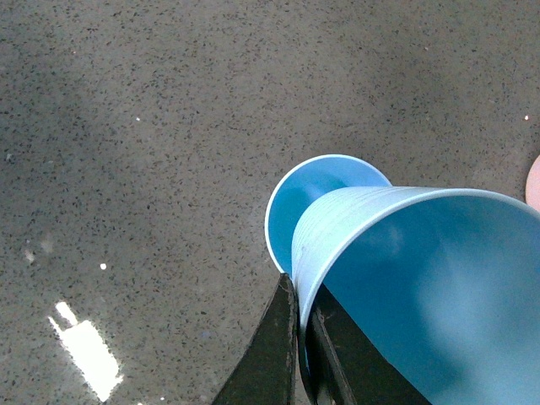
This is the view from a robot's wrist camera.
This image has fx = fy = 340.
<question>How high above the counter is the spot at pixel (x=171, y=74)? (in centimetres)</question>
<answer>0.0</answer>
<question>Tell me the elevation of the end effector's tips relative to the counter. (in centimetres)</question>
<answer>15.1</answer>
